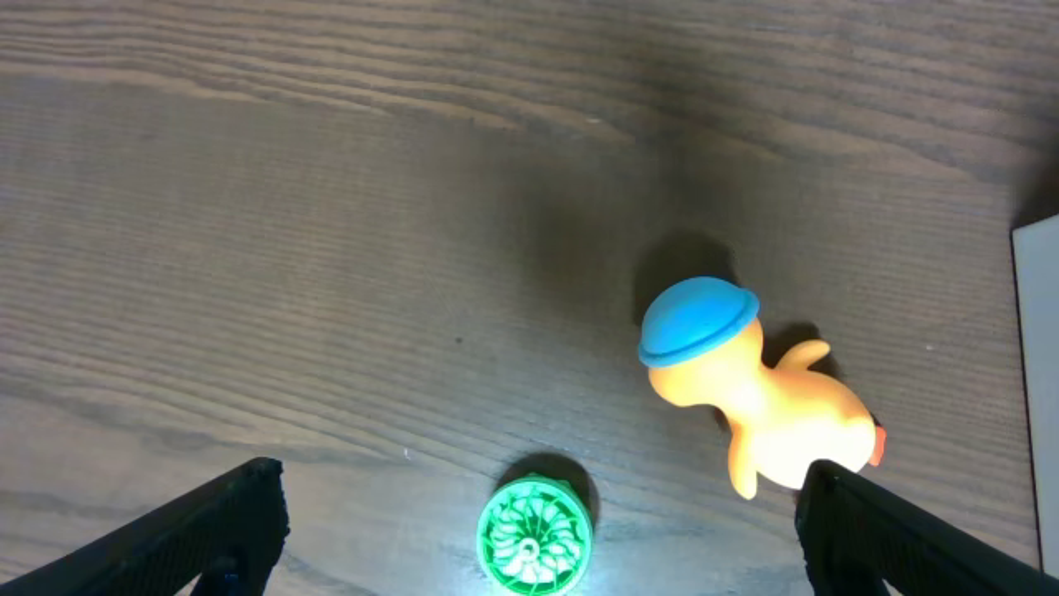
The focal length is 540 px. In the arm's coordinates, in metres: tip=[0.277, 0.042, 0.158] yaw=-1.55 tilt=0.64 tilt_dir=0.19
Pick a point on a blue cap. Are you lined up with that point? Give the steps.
Blue cap: pixel (700, 313)
Going straight down, the gripper lands at: (572, 427)
Offset right in the picture ≈ 0.054 m
Offset up in the picture ≈ 0.049 m
Picture right, in the arm's axes = (cos(yaw), sin(yaw)) = (cos(-1.55), sin(-1.55)) = (0.021, -1.000)
Picture up, in the arm's axes = (-sin(yaw), cos(yaw)) = (1.000, 0.021)
Move = offset right × picture right + offset up × picture up = 0.054 × (0.021, -1.000) + 0.049 × (1.000, 0.021) = (0.050, -0.053) m
New position = tip + move = (0.277, 0.042) + (0.050, -0.053) = (0.327, -0.011) m
Length of the move = √(0.050² + (-0.053)²) = 0.073 m
Lined up (within 0.02 m)? 0.073 ≥ 0.02, so no
